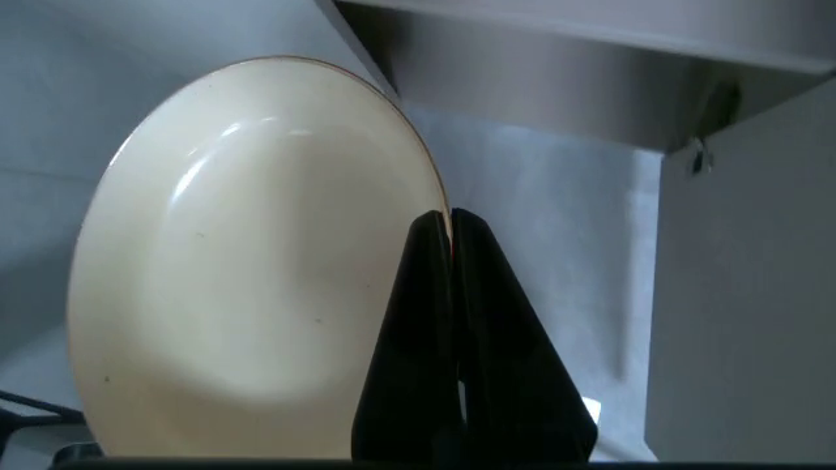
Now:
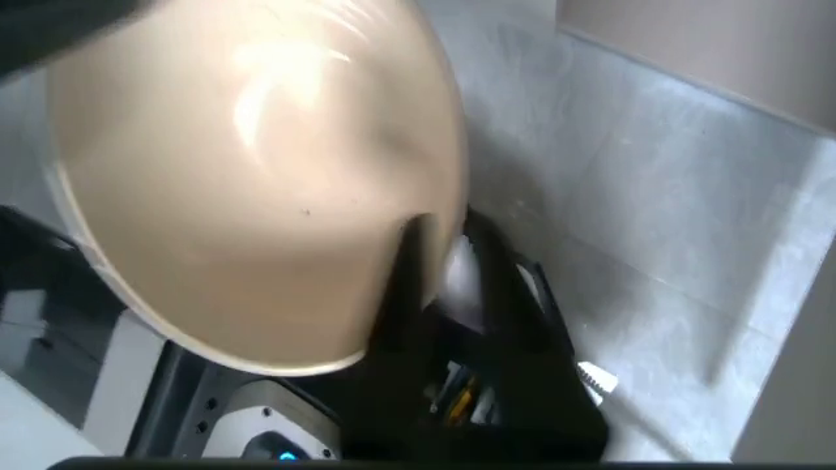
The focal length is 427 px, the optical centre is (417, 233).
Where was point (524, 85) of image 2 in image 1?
hidden
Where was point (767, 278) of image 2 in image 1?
[635, 271]
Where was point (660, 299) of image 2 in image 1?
[557, 312]
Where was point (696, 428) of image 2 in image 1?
[620, 422]
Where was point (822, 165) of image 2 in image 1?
[644, 169]
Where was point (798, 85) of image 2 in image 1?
[590, 115]
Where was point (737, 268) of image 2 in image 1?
[610, 268]
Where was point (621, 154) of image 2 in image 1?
[490, 194]
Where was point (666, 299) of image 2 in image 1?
[563, 310]
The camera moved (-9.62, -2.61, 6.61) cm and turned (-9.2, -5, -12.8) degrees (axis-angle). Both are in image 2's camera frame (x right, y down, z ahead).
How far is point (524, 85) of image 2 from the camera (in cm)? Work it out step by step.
Match in image 1: hidden, so can't triangulate
Depth ≈ 67.8 cm
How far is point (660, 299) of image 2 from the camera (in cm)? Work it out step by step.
Match in image 1: (557, 312)
Lens distortion: small
With the camera's turn undone = (557, 312) rotated by (9.2, 5, 12.8) degrees = (582, 278)
Parallax in x = 582 − 660 = -78 px
Pixels from centre = 582 − 417 = 165 px
Depth = (focal length × move right − pixels from centre × move ahead) / parallax = (427 × (-9.62) − 165 × 6.61) / (-78) = (-4107.74 − 1090.65) / (-78) = -5198.39 / (-78) = 66.6 cm
